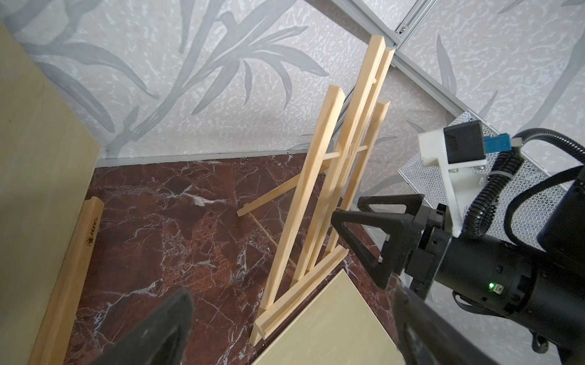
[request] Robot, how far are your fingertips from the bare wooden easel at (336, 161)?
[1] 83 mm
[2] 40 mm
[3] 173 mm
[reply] 3
